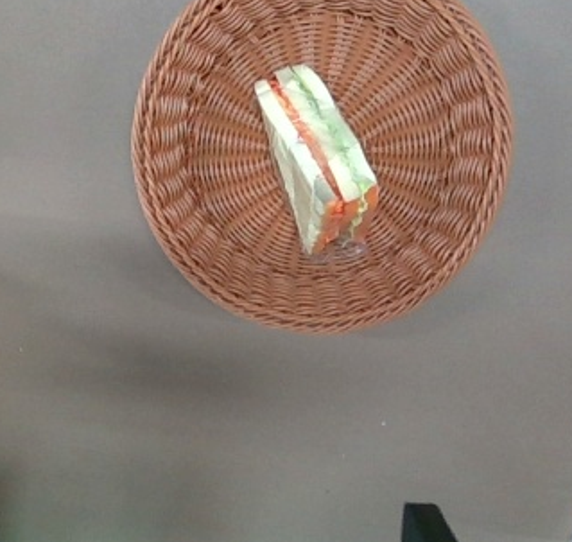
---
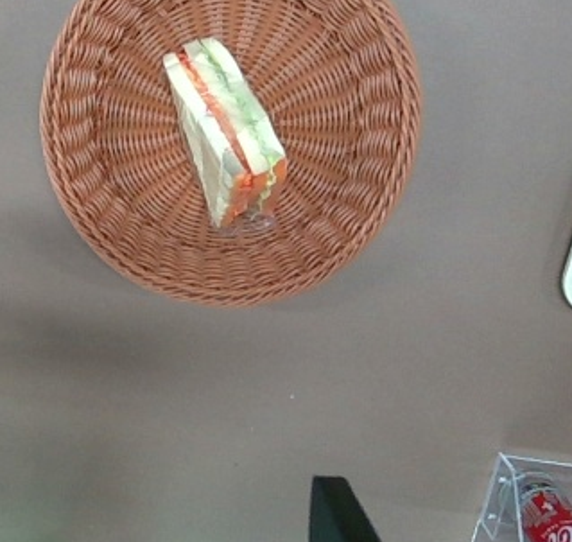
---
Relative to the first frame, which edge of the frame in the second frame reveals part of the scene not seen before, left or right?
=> Right
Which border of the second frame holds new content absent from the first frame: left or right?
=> Right
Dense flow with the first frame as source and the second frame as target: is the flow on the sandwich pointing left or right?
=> Left
